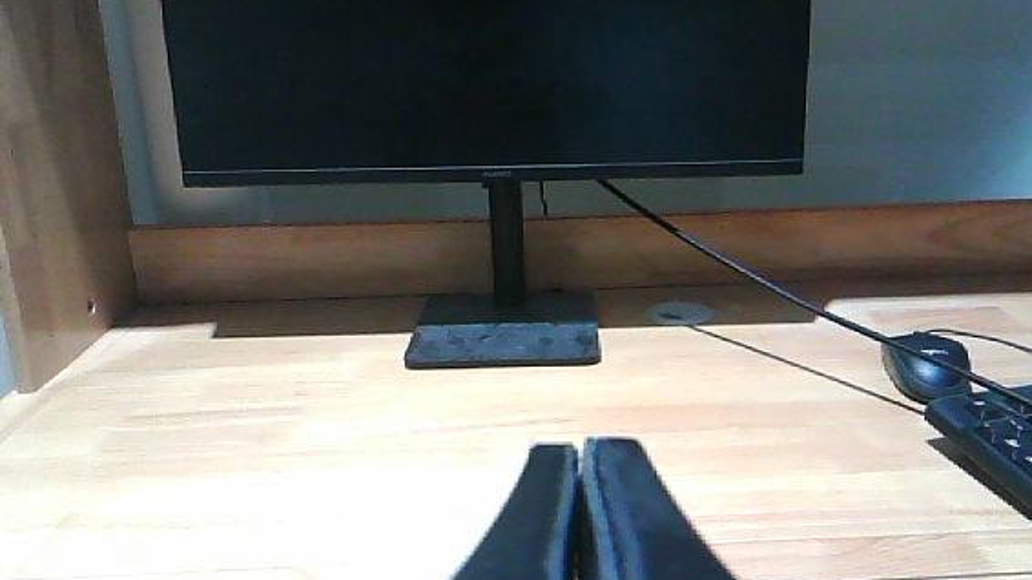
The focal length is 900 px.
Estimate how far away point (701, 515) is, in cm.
56.5
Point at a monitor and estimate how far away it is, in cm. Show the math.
Location: (484, 20)
Opposite edges: (175, 119), (804, 119)
Apparent size = 804 - 175 = 629 px
Real size ~ 55.7 cm
Distance from the camera = focal length * real size / apparent size = 900 * 55.7 / 629 = 79.7 cm
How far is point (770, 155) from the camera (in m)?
0.836
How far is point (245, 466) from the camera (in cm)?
63.0
